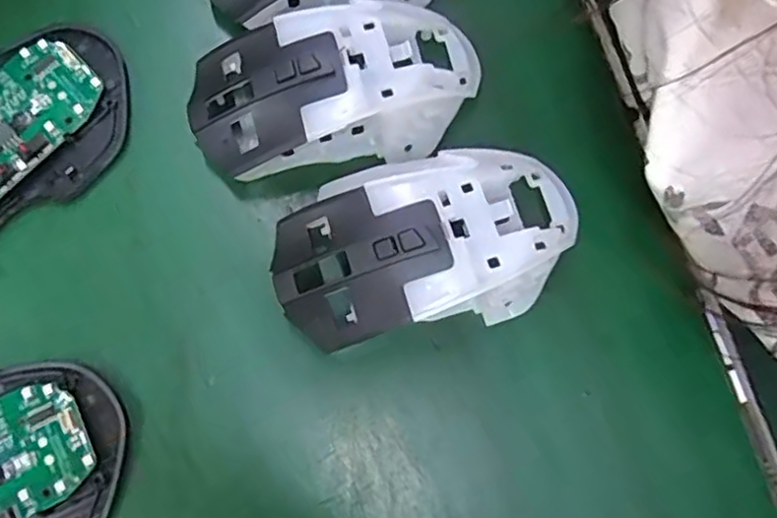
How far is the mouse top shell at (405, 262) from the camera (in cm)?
23.3
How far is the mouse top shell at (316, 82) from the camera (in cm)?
24.6
